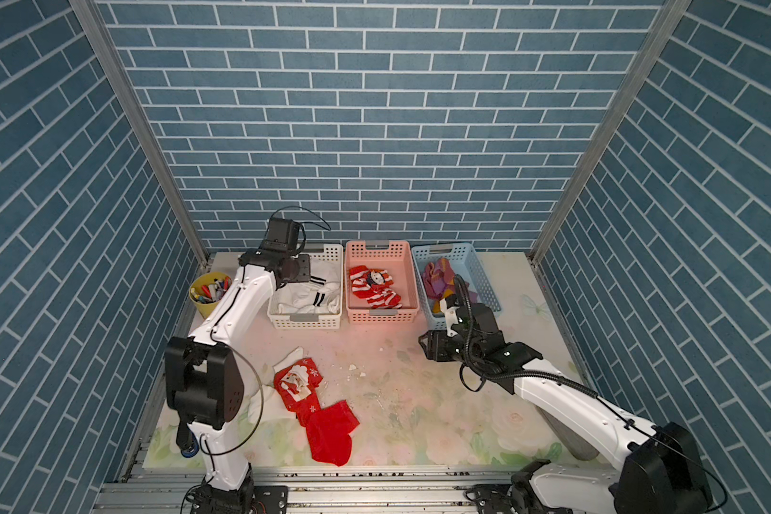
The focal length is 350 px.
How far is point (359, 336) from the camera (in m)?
1.027
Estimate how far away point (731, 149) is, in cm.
61.8
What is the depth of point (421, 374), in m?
0.952
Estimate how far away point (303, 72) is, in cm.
81.4
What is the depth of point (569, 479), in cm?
57.4
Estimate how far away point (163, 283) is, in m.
1.038
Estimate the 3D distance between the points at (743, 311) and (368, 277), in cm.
80.3
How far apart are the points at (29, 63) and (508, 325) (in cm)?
122.9
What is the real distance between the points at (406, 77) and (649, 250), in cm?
68.4
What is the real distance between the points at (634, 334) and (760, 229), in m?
0.337
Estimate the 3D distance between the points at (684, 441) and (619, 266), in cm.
58.1
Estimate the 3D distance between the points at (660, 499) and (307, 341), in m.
0.793
